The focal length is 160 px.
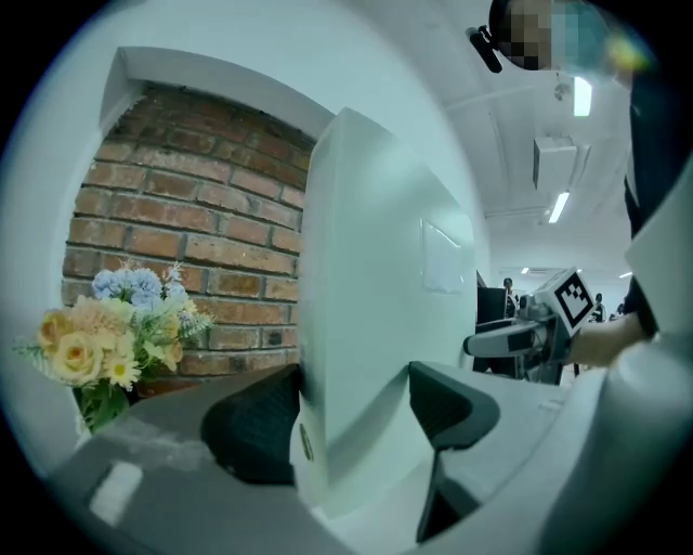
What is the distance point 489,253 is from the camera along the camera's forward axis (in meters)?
3.038

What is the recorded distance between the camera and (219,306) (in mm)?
275

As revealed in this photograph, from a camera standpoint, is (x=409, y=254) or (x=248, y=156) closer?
(x=409, y=254)

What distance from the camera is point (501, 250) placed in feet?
10.505

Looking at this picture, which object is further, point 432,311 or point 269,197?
point 269,197

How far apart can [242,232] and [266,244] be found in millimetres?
60

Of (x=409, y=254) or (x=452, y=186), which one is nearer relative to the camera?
(x=409, y=254)

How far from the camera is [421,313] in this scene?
9.5 cm

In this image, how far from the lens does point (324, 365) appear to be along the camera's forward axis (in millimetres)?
61

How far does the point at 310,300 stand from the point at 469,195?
6.344 ft

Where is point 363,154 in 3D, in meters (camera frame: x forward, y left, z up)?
(0.073, -0.007, 0.066)

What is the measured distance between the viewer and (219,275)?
10.82 inches

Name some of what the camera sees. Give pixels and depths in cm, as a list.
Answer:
- folder [379,283]: 7.6 cm

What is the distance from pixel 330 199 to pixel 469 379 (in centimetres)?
9.7

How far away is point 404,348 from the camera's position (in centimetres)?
8.5

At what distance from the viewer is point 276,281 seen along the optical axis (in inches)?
14.10

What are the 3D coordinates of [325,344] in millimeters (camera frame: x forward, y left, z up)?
(62, 10, -25)

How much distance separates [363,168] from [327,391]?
0.345 feet
